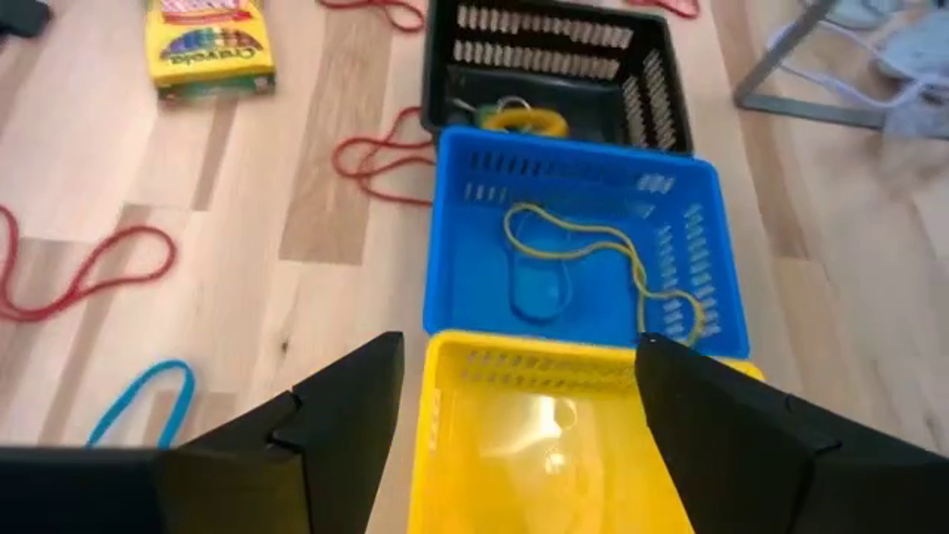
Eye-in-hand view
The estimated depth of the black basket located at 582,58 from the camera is 332 mm.
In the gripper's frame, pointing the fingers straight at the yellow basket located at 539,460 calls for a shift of 22 mm to the right and 120 mm down.
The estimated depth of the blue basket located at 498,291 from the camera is 277 mm.
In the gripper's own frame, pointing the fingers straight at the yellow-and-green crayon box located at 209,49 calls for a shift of 179 mm to the left and 79 mm up.
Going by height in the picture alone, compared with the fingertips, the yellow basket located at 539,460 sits lower.
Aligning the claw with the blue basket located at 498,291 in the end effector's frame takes 3 mm to the right and 54 mm down.
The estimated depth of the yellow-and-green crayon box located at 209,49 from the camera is 303 mm.
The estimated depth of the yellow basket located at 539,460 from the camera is 243 mm.
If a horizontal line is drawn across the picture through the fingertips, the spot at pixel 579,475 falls below it.
